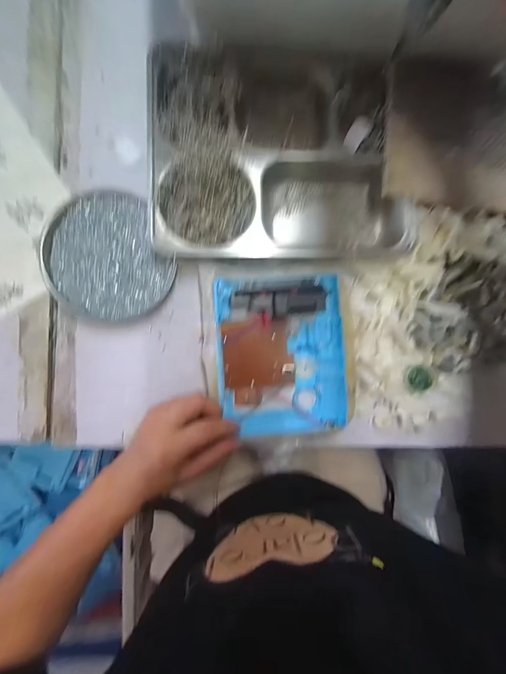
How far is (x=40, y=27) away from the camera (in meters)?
0.313

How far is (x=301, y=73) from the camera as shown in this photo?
12.94 inches

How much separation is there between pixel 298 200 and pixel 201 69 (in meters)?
0.160

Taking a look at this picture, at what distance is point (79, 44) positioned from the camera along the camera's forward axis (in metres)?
0.323

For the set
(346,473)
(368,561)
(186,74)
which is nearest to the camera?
(368,561)

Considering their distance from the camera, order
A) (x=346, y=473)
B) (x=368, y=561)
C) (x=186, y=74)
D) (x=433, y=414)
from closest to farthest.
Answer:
(x=368, y=561), (x=186, y=74), (x=433, y=414), (x=346, y=473)

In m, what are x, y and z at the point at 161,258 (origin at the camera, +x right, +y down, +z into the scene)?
(-0.102, -0.088, 0.320)

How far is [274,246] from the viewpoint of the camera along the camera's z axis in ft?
1.083

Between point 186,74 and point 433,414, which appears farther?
point 433,414

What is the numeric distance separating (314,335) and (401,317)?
124 millimetres

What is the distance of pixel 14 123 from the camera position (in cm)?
30.9

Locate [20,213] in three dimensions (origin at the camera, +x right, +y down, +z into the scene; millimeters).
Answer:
(-250, -133, 309)

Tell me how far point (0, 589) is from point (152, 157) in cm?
43.6

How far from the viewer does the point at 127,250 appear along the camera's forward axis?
1.044 ft

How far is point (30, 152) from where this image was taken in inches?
12.27

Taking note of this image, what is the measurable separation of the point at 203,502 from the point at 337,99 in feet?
1.709

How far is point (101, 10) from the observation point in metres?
0.321

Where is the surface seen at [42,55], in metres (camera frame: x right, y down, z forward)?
(-0.231, -0.309, 0.314)

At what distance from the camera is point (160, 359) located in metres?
0.332

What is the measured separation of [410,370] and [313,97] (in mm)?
338

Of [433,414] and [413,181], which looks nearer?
[413,181]

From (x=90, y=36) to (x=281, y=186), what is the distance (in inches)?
10.73

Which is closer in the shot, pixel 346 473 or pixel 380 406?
pixel 380 406
